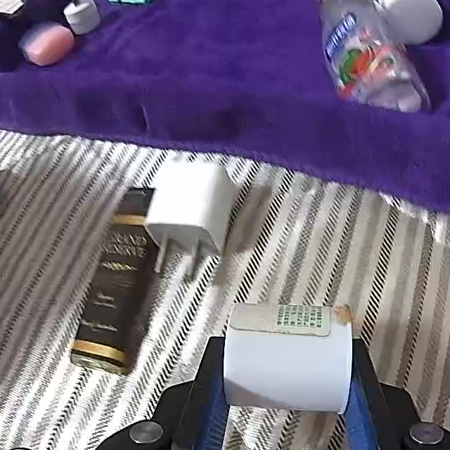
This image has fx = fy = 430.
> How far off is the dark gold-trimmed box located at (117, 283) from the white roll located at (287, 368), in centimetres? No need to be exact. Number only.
9
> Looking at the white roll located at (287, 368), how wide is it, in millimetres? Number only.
31
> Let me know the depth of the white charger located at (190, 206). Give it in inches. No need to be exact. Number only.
6
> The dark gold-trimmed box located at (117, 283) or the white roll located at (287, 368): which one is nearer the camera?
white roll
